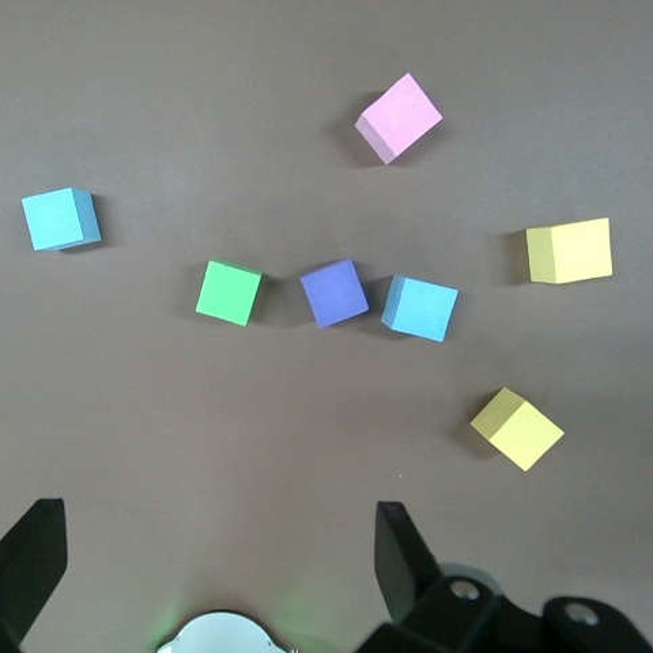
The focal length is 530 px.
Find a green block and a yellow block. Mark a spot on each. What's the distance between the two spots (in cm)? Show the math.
Green block: pixel (229, 289), depth: about 59.2 cm
Yellow block: pixel (510, 422), depth: about 60.0 cm
Difference in the image plane: about 35.6 cm
Depth difference = 60.0 - 59.2 = 0.8 cm
Distance = sqrt(difference in the image plane^2 + depth difference^2) = sqrt(35.6^2 + 0.8^2) = 35.6 cm
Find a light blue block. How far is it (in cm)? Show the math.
Pixel: (60, 216)
Edge pixels: (29, 227), (94, 211)
Size in pixels = sqrt((94 - 29)^2 + (227 - 211)^2) = 67 px
Real size: about 7.5 cm
Depth = focal length * real size / size in pixels = 530 * 7.5 / 67 = 59.3 cm
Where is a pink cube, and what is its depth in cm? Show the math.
Pixel: (402, 116)
Edge pixels: (380, 98), (415, 140)
Size in pixels = sqrt((415 - 380)^2 + (140 - 98)^2) = 55 px
Real size: about 5.9 cm
Depth = focal length * real size / size in pixels = 530 * 5.9 / 55 = 56.9 cm
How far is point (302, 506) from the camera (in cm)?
69.4
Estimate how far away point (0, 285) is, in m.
0.668
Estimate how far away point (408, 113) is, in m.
0.556
